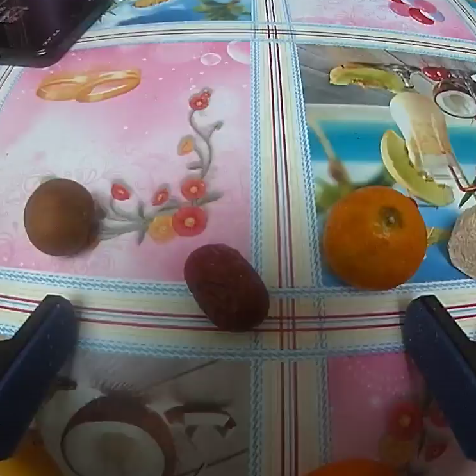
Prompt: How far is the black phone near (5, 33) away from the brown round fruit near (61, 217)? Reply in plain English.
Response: distance from the black phone near (5, 33) to the brown round fruit near (61, 217) is roughly 15.2cm

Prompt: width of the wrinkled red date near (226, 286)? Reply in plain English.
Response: The wrinkled red date near (226, 286) has a width of 1.9cm.

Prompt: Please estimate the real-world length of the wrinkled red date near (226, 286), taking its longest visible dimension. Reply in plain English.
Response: Lengthwise, the wrinkled red date near (226, 286) comes in at around 2.7cm.

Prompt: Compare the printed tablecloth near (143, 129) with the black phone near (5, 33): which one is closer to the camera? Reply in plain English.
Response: Looking at the printed tablecloth near (143, 129) and the black phone near (5, 33), the camera sits closer to the printed tablecloth.

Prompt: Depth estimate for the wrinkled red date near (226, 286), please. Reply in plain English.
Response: The camera sees the wrinkled red date near (226, 286) at a depth of 10.4cm.

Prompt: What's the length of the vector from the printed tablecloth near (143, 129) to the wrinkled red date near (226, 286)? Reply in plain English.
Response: The distance of the printed tablecloth near (143, 129) from the wrinkled red date near (226, 286) is about 8.2cm.

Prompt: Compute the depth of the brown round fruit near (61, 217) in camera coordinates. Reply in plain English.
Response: The brown round fruit near (61, 217) lies at roughly 11.4cm from the camera.

